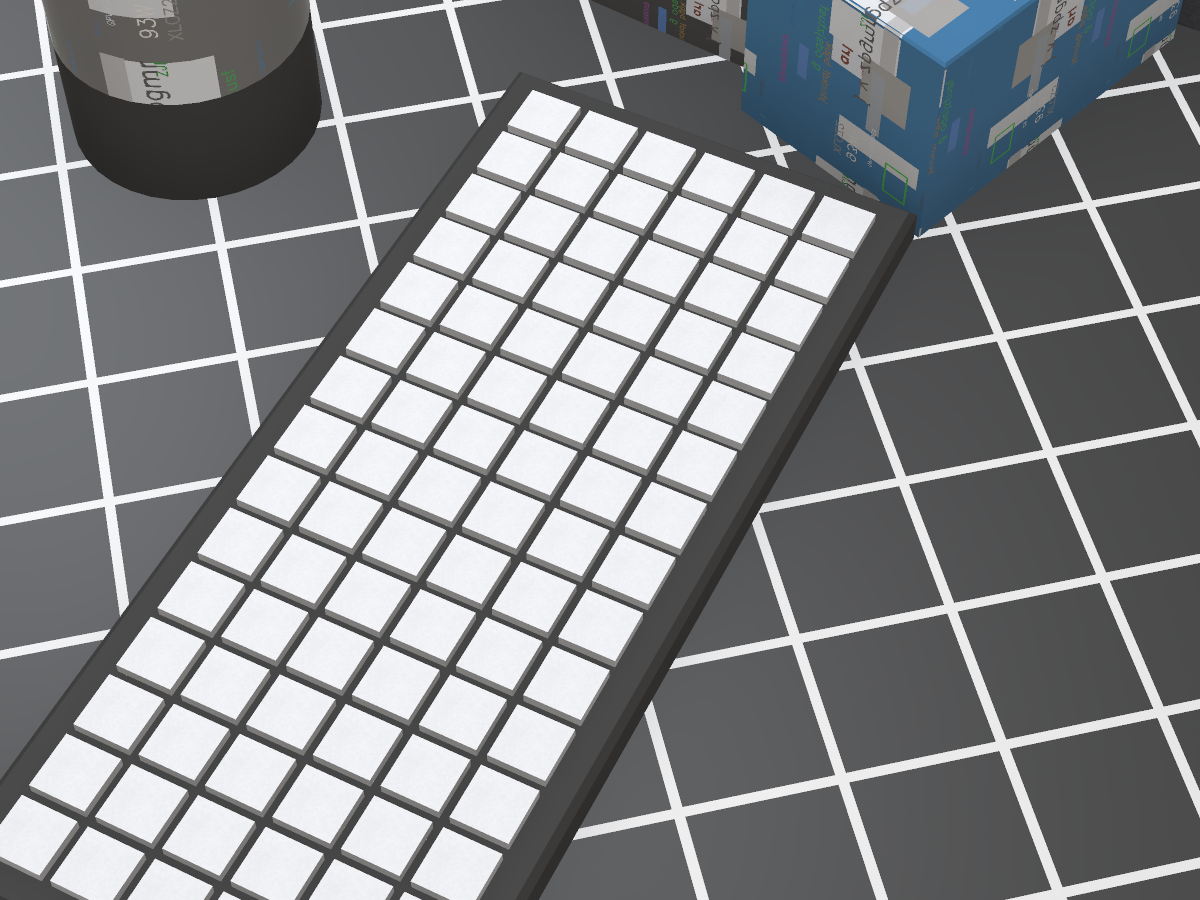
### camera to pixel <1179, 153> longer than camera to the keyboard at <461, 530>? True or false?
true

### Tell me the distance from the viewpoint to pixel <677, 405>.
26.1 in

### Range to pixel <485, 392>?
26.2 in

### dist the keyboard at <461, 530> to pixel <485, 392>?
1.7 in

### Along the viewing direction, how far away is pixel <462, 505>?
25.3 in

